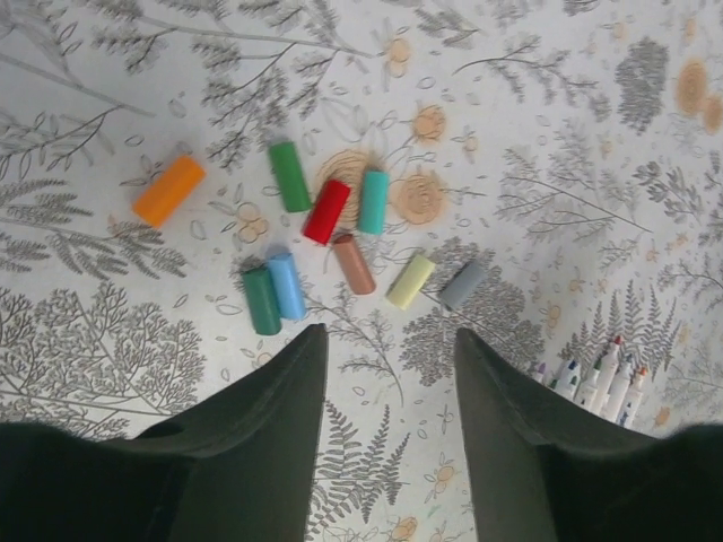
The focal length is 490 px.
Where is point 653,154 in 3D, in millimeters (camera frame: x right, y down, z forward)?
(215, -86, 339)

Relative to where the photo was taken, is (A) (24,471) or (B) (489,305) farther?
(B) (489,305)

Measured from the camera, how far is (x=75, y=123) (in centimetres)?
18.6

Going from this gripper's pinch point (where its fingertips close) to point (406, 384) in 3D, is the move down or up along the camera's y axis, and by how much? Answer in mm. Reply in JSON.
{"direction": "down", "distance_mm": 46}

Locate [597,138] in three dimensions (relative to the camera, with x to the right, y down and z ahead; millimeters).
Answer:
(156, -88, 309)

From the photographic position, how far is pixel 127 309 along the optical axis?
0.208 metres

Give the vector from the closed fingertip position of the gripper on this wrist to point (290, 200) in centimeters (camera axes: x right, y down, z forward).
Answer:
(-4.1, -5.2, 7.2)

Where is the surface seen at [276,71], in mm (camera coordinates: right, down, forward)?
(-36, -86, 212)

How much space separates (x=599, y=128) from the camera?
0.308m

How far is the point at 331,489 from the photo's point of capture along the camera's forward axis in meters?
0.275

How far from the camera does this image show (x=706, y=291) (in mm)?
417

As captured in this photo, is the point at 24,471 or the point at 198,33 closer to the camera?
the point at 24,471

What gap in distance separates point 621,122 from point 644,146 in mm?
34

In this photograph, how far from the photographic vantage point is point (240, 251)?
0.223m

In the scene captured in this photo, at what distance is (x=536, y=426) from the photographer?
0.075 metres

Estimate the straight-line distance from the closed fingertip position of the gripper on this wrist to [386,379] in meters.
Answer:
0.134

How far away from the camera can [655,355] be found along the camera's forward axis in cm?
40.1

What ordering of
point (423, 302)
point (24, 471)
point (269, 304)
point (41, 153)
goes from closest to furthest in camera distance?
point (24, 471) < point (41, 153) < point (269, 304) < point (423, 302)

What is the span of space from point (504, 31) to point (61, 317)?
0.252m

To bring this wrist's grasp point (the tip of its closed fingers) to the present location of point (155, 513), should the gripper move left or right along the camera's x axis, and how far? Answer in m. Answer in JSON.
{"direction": "left", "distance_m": 0.032}

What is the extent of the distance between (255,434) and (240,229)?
0.157 metres

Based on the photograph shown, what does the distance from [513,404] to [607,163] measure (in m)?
0.290

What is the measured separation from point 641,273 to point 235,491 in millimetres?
382

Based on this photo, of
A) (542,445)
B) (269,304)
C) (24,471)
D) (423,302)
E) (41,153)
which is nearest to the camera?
(24,471)

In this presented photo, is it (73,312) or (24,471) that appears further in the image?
(73,312)

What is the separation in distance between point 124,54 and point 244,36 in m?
0.046

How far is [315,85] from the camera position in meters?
0.221
